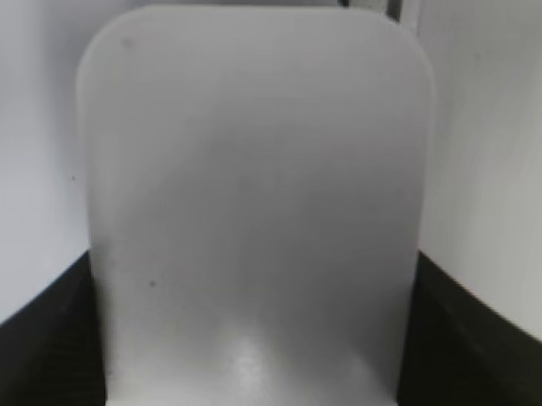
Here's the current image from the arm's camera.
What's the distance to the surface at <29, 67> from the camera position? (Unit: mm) Estimated at 135 mm.
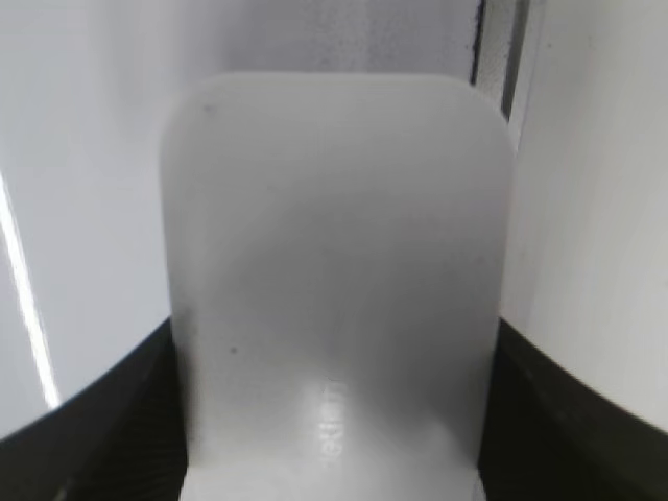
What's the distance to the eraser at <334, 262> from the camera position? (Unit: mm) Estimated at 88 mm.
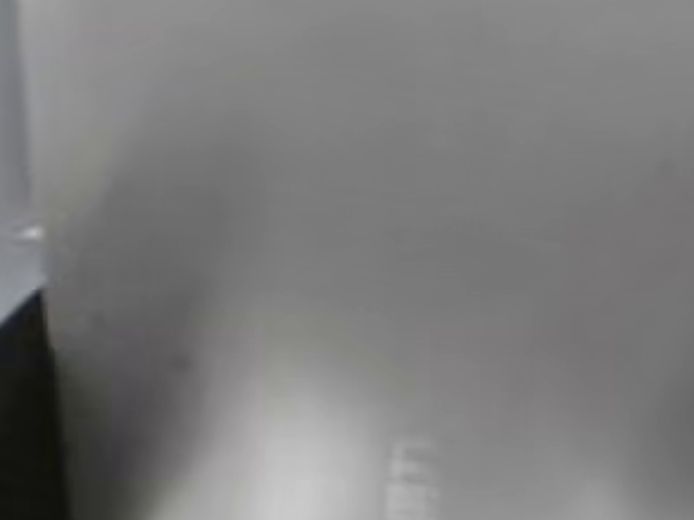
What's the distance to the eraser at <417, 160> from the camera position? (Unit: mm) Estimated at 89 mm.
